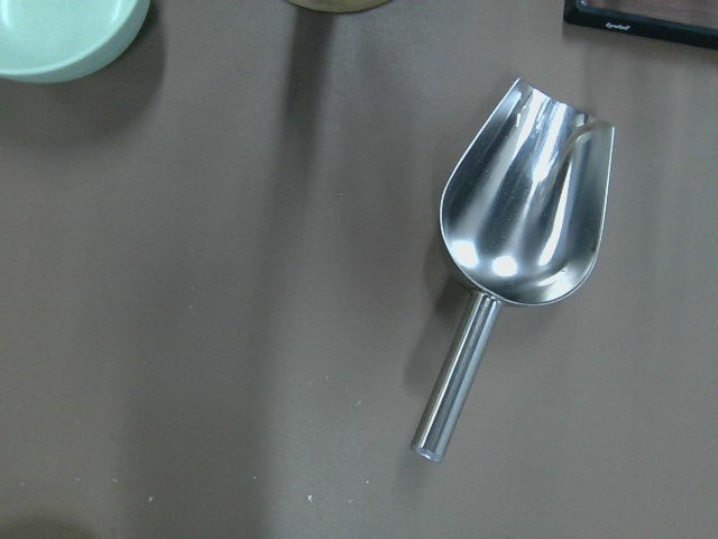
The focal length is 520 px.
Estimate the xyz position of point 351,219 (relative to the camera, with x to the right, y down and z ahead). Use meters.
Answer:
(-0.006, -0.031, 0.330)

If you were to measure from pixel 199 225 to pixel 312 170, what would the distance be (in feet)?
0.26

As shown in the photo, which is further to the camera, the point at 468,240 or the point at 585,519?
the point at 585,519

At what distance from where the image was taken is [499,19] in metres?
0.34

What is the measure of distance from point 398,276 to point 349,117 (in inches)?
4.21

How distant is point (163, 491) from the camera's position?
31.7cm

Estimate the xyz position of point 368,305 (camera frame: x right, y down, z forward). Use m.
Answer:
(0.005, 0.024, 0.329)

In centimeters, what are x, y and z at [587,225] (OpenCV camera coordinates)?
(13.4, -2.5, 30.7)

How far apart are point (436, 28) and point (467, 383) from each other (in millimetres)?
226

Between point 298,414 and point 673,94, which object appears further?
point 673,94

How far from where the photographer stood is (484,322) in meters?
0.28

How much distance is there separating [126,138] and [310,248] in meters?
0.13

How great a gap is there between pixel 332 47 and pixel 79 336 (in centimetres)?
24.1

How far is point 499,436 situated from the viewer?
0.33 metres

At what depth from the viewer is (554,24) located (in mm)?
343

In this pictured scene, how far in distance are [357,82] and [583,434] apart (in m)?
0.27

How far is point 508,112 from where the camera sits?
31.5 centimetres

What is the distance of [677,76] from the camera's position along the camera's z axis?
13.65 inches

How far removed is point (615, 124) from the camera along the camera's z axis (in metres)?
0.34

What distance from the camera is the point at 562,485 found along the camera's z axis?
0.33 m
